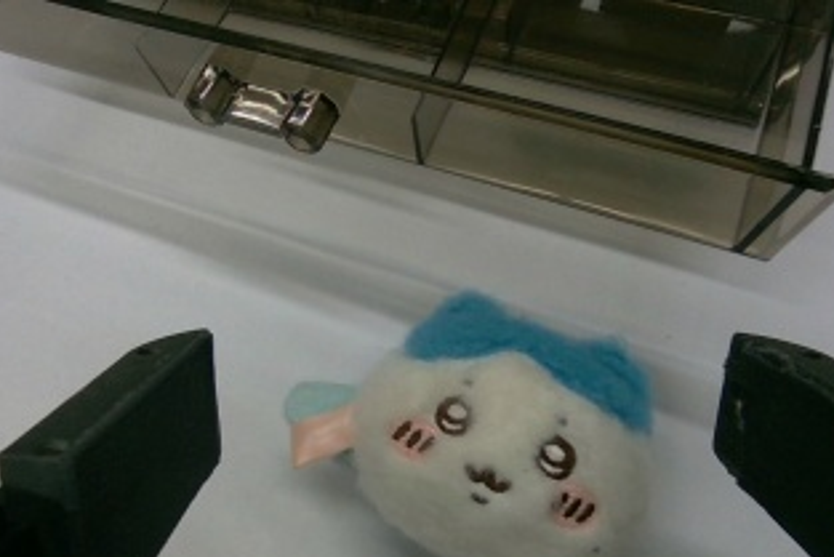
1. Edge to edge, how wide is the small plush toy at (510, 462)? No need to be exact.
Approximately 6cm.
2. please estimate depth for the small plush toy at (510, 462)
No need to be exact.
Close to 11cm.
3. which is nearer, the metal handle at (251, 105) or the white table at (22, 267)
I'd say the metal handle.
